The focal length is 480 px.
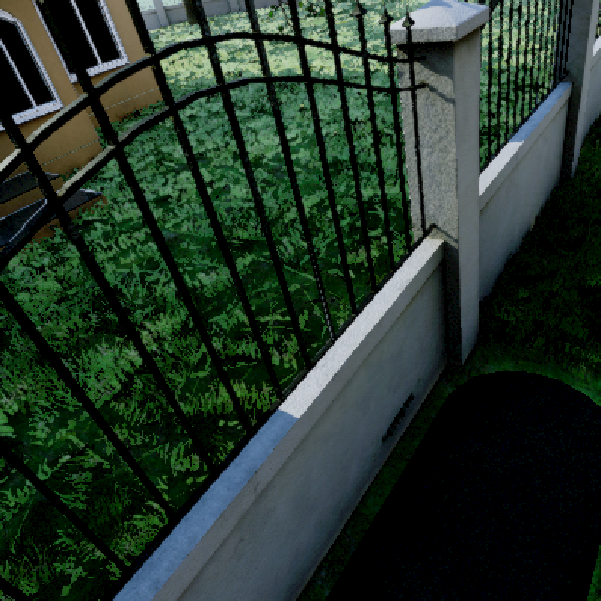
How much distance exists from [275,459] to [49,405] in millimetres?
3077

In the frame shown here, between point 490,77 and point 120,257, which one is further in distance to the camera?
point 120,257

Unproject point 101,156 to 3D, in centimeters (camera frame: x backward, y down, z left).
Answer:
(-141, -39, 53)

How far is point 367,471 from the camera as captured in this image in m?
3.14

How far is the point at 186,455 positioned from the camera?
3.73 metres

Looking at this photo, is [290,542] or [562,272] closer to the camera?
[290,542]

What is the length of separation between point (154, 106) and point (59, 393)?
31.9ft

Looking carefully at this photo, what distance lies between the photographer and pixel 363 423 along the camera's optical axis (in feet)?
9.62

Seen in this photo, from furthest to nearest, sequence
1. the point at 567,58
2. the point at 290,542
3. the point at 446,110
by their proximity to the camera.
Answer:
the point at 567,58 → the point at 446,110 → the point at 290,542

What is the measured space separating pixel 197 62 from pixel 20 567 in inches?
640

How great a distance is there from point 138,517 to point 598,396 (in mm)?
3300

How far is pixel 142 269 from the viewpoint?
6180mm

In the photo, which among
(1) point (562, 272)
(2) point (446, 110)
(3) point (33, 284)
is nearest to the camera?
(2) point (446, 110)

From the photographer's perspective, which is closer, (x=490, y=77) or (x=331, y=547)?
(x=331, y=547)

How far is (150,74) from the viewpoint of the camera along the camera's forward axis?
41.5 feet

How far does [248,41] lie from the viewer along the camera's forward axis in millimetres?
19150

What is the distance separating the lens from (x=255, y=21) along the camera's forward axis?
1.71 m

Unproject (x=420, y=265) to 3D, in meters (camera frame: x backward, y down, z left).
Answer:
(-3.10, -0.23, -0.80)

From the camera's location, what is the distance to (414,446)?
3.40 m

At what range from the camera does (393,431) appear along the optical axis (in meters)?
3.34

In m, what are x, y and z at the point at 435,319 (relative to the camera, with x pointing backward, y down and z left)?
(-3.53, 0.14, -1.03)

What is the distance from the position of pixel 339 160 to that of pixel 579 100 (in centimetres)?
368

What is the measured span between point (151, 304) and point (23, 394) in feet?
5.26
